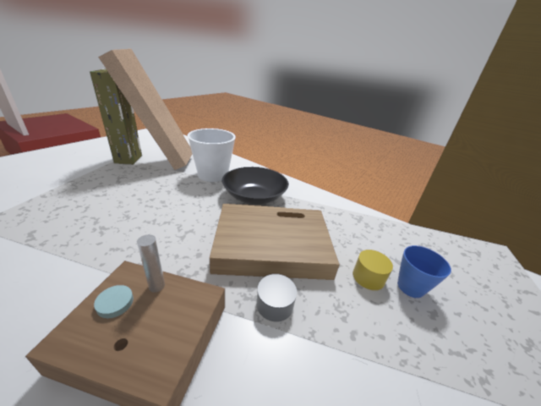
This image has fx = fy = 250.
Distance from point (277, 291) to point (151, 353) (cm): 11.4 centimeters
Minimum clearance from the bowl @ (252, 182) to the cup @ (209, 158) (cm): 1.7 centimeters
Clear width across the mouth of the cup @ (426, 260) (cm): 4.4 centimeters
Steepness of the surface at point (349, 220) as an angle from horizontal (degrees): 0°
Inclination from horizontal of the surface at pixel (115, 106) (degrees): 89°
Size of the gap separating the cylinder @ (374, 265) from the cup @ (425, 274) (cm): 0.8 centimeters
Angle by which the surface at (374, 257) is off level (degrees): 0°
